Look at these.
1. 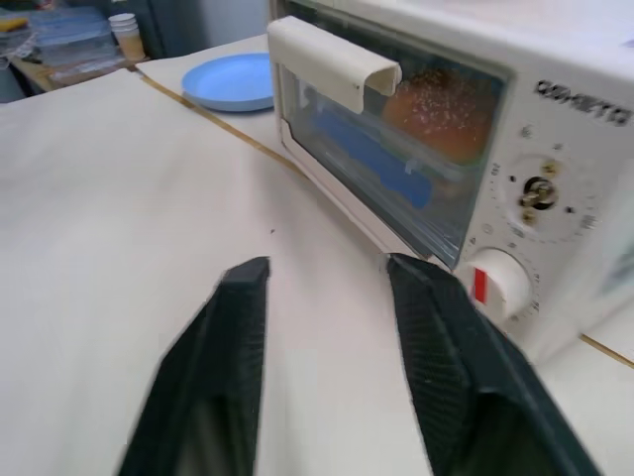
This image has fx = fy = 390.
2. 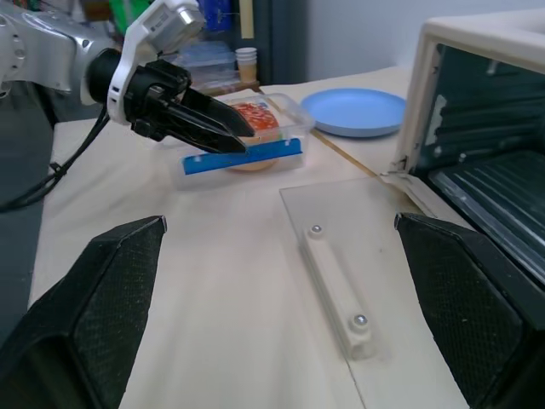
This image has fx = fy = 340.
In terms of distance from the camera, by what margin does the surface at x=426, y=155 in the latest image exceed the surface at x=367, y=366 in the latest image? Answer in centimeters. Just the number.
13.7
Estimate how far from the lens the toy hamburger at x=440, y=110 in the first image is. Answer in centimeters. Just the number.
20.7
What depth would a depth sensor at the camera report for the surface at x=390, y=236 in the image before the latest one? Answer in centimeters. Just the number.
28.2
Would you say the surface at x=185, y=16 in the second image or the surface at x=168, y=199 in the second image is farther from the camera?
surface at x=168, y=199 in the second image
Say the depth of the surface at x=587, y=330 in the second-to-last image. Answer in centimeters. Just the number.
24.9
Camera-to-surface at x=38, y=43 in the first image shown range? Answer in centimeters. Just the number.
94.9
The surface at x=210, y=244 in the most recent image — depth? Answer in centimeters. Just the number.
34.2
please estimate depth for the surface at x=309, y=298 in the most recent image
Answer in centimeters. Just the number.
27.9
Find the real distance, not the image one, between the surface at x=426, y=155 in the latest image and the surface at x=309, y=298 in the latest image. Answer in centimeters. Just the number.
21.0
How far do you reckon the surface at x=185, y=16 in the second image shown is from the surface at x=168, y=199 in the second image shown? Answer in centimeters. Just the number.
21.9
